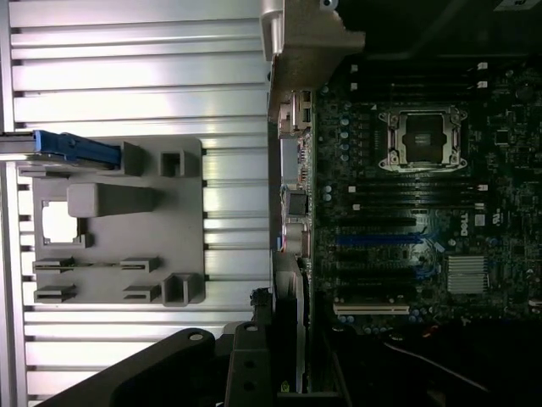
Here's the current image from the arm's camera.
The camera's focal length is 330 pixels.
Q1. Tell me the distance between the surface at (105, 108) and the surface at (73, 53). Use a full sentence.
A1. A string stretched from the surface at (105, 108) to the surface at (73, 53) would measure 8.2 cm.

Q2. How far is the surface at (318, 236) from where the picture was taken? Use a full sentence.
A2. Along the camera's viewing axis, the surface at (318, 236) is 39.8 cm out.

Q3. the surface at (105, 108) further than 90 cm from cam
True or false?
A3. False

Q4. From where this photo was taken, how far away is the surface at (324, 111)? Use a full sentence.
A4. The distance between the lens and the surface at (324, 111) is 39.1 cm.

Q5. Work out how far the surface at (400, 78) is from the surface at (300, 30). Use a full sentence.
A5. Going straight from the surface at (400, 78) to the surface at (300, 30) covers 33.0 cm.

